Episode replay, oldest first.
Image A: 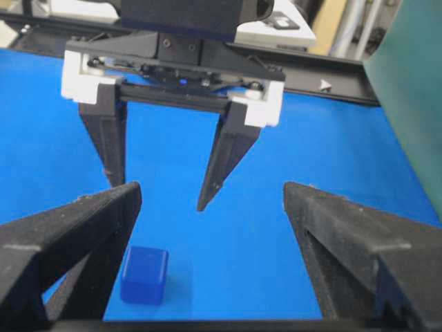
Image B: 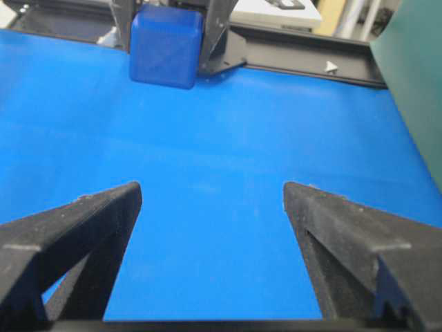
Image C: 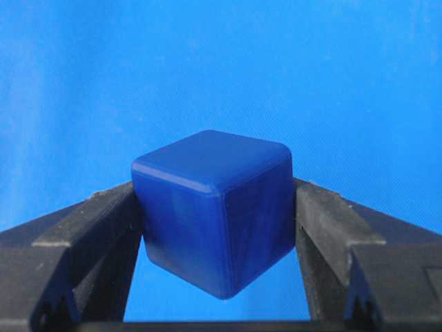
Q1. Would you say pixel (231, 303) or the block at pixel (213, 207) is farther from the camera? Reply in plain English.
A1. From the camera's viewpoint, the farther of pixel (231, 303) and the block at pixel (213, 207) is pixel (231, 303).

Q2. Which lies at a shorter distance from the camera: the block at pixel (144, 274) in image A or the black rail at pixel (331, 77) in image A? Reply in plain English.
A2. Between the black rail at pixel (331, 77) in image A and the block at pixel (144, 274) in image A, the nearer to the camera turns out to be the block.

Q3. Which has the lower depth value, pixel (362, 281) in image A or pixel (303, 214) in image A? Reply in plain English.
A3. Comparing how far pixel (362, 281) in image A and pixel (303, 214) in image A are from the camera, the nearer is pixel (362, 281) in image A.

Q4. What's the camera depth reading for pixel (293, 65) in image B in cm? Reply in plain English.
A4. The z-distance from the camera to pixel (293, 65) in image B is 82.9 centimeters.

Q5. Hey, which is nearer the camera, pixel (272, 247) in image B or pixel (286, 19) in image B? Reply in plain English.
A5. Between pixel (286, 19) in image B and pixel (272, 247) in image B, the nearer to the camera turns out to be pixel (272, 247) in image B.

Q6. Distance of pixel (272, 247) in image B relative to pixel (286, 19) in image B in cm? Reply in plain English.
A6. The distance separating pixel (286, 19) in image B and pixel (272, 247) in image B is roughly 82.1 centimeters.

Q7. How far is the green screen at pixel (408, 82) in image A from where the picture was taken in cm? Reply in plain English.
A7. The estimated depth of the green screen at pixel (408, 82) in image A from the camera is 76.6 centimeters.

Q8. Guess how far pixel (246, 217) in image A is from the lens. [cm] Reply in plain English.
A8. Pixel (246, 217) in image A appears at a camera distance of 54.5 centimeters.

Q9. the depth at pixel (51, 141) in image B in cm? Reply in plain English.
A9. Measured from the camera, pixel (51, 141) in image B is 55.9 centimeters away.

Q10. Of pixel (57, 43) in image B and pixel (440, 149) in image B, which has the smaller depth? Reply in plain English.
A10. From the camera's viewpoint, the closer of pixel (57, 43) in image B and pixel (440, 149) in image B is pixel (440, 149) in image B.

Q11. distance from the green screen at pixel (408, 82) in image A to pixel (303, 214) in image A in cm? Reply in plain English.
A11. The green screen at pixel (408, 82) in image A and pixel (303, 214) in image A are 71.7 centimeters apart.

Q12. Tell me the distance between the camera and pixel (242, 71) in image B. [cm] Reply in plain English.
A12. In camera coordinates, pixel (242, 71) in image B has a depth of 77.4 centimeters.

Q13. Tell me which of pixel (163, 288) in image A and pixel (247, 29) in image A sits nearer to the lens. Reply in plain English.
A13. Of pixel (247, 29) in image A and pixel (163, 288) in image A, the one nearer the lens is pixel (163, 288) in image A.

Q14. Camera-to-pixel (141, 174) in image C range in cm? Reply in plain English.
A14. The camera's distance to pixel (141, 174) in image C comes out to 12.7 centimeters.

